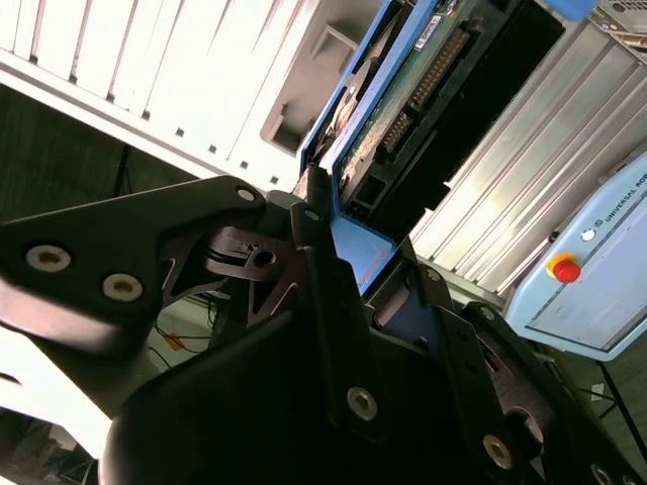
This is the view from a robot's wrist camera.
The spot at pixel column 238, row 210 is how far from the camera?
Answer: around 10.2 centimeters
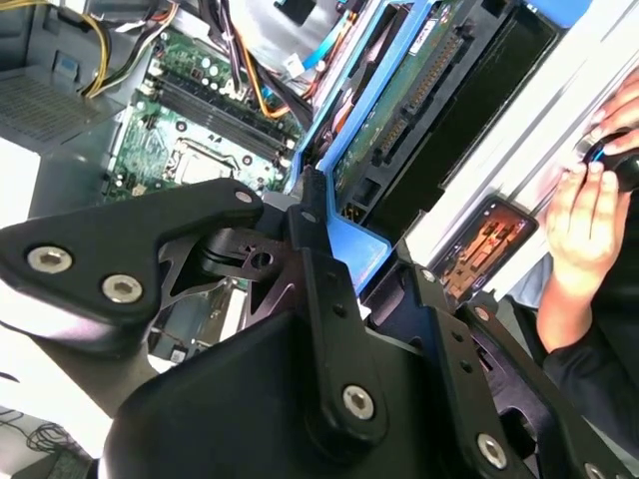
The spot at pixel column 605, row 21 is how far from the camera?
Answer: around 38.0 centimeters
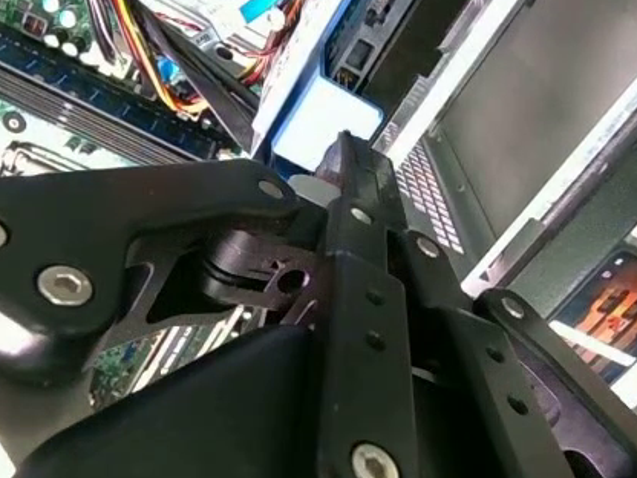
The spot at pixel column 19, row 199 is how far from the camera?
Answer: around 7.9 centimeters
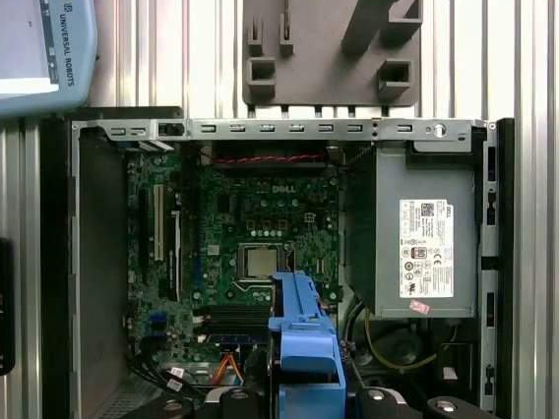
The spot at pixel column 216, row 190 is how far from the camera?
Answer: around 44.9 centimeters
